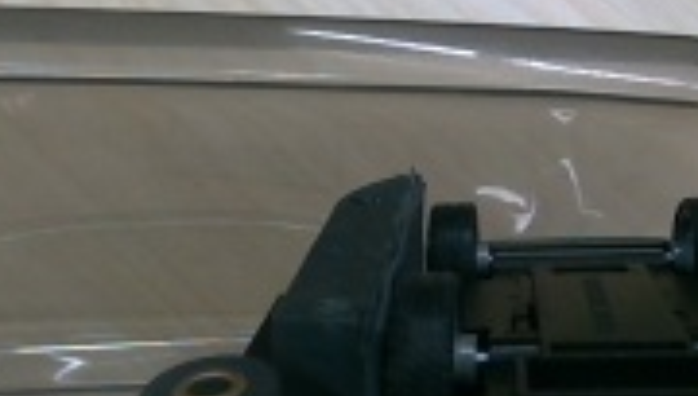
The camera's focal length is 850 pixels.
<question>Would the spot at 385,48 be farther from the viewpoint than the small toy car at 591,394?</question>
<answer>yes</answer>
<question>Measure the spot at 444,394 to the small toy car at 591,394, straight line. (in metres) Number only.</question>
<answer>0.014</answer>
<question>From this vantage point, how far off is the spot at 416,79? (in metres) Number only.</question>
<answer>0.107</answer>
<question>Give me the depth of the spot at 141,324. (in metres) Number only.</question>
<answer>0.230</answer>
<question>Where along the depth axis is the spot at 63,285, counting from the camera? (in metres) Number only.</question>
<answer>0.227</answer>
<question>How far away does the spot at 444,394 sit from the point where this was shot? (in metres) Number only.</question>
<answer>0.076</answer>
<question>Give the depth of the spot at 246,99 relative to the camera. (in metres) Number only.</question>
<answer>0.116</answer>
